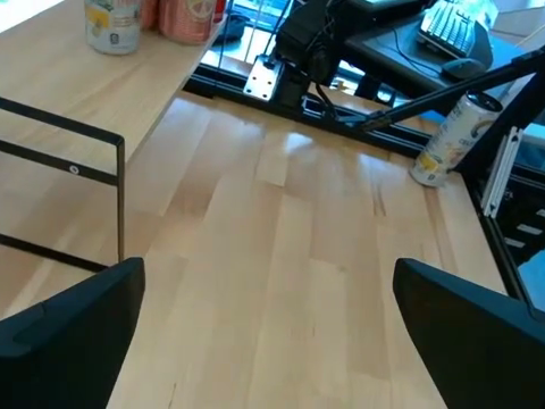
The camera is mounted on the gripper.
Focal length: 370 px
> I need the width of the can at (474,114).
2.2 inches
